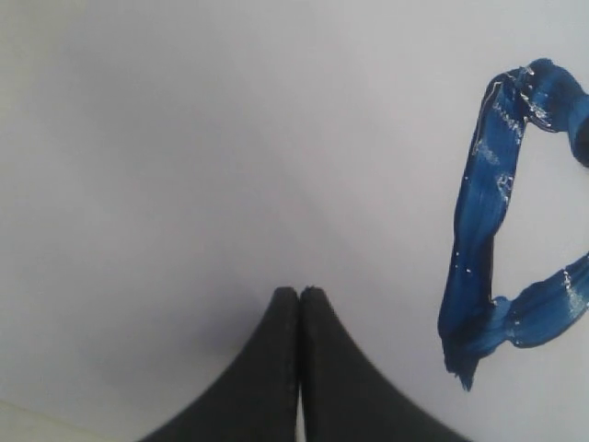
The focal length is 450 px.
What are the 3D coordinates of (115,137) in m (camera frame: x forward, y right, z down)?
(0.113, -0.044, -0.016)

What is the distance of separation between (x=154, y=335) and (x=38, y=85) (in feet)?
0.216

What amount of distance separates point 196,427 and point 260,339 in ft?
0.094

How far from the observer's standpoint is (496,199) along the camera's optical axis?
0.537ft

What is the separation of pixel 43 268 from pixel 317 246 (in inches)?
2.79

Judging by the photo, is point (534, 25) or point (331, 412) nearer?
point (331, 412)

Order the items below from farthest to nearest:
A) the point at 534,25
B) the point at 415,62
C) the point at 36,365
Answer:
the point at 534,25 → the point at 415,62 → the point at 36,365

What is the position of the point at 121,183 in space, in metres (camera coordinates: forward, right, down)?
(0.113, -0.043, -0.004)

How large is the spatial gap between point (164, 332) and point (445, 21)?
13.6cm

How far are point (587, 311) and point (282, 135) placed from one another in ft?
0.465

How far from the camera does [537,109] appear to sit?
0.575 feet

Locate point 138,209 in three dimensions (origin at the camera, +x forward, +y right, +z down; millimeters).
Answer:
(114, -39, 2)

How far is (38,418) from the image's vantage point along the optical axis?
10.3cm

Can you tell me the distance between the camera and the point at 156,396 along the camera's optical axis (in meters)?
0.113

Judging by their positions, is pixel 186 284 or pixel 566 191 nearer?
pixel 186 284

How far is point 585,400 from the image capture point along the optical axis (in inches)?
6.90

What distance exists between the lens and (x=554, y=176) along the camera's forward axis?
0.579 ft

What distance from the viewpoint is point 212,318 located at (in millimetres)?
120

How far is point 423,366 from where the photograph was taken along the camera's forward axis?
14.6cm

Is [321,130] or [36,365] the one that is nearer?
[36,365]

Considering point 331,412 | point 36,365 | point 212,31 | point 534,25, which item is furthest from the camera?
point 534,25

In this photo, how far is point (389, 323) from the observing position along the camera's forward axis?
142 mm

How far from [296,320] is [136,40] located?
8.1 centimetres
